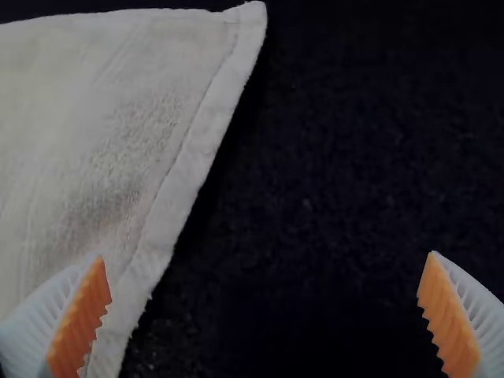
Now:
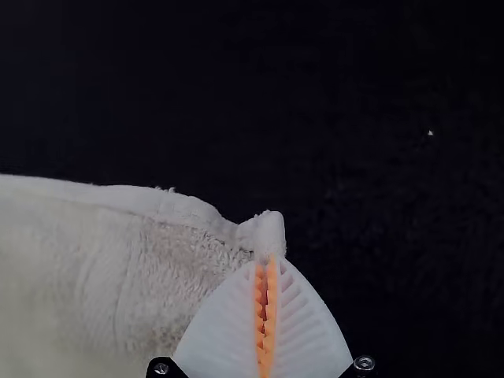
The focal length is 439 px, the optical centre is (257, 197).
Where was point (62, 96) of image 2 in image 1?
out of view
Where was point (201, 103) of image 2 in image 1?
out of view
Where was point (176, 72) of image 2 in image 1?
out of view
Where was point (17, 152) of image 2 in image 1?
out of view
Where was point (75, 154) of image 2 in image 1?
out of view
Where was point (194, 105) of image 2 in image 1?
out of view
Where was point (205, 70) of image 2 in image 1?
out of view
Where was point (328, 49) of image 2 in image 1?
out of view
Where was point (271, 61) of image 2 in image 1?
out of view
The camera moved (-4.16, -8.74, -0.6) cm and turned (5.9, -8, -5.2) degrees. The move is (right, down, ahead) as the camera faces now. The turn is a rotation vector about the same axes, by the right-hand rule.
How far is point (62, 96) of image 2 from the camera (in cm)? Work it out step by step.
Match in image 1: out of view, so can't triangulate
Estimated depth ≈ 33.9 cm
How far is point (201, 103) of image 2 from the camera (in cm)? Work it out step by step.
Match in image 1: out of view, so can't triangulate
Estimated depth ≈ 28.0 cm
